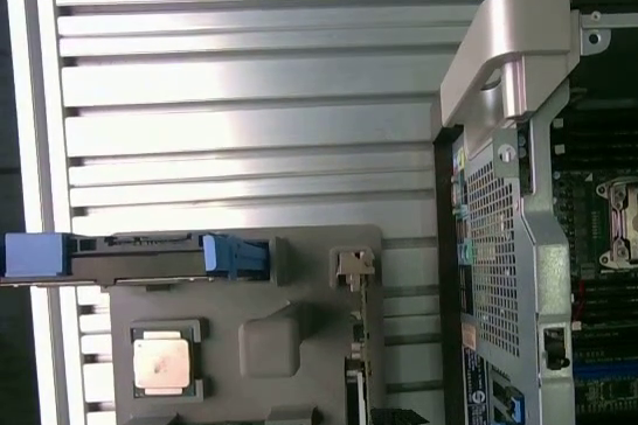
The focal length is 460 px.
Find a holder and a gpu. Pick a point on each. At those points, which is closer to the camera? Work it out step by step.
Holder: at (271, 343), depth ≈ 23.2 cm
Gpu: at (358, 354), depth ≈ 30.9 cm
Depths: 23.2 < 30.9
Closer to the camera: holder
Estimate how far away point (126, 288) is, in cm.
36.3
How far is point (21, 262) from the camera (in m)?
0.21
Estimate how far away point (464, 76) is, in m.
0.26
